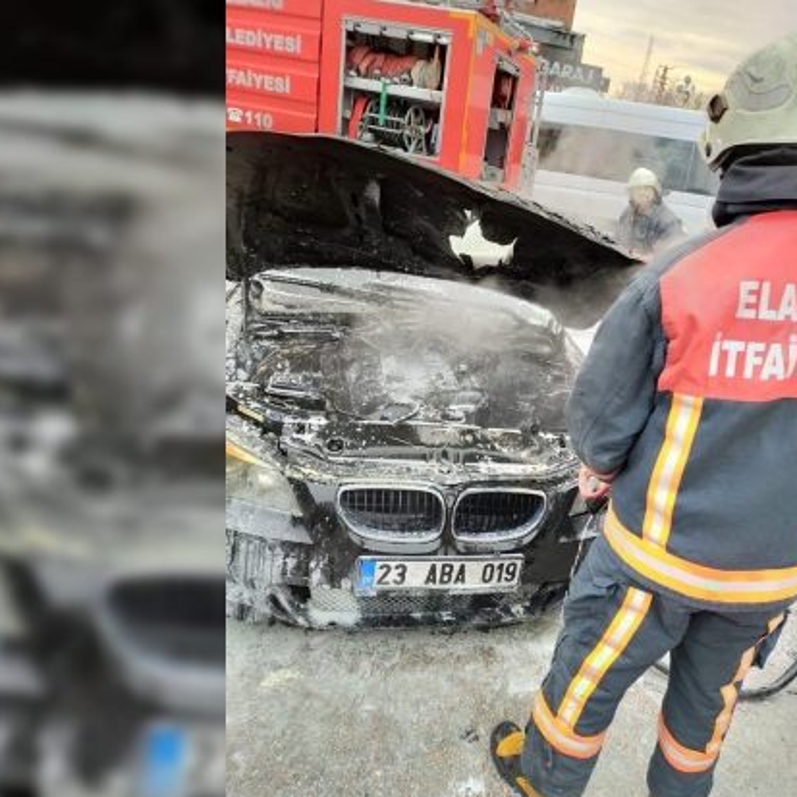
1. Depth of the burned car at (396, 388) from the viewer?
I'd estimate 312.1 centimeters.
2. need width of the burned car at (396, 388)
It measures about 156.6 centimeters.
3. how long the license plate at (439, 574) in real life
Probably 46.0 centimeters.
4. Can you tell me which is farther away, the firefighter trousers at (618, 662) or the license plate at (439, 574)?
The license plate lies farther out.
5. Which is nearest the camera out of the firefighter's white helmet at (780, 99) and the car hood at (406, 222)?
The firefighter's white helmet is closer.
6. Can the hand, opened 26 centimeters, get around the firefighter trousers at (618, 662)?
No.
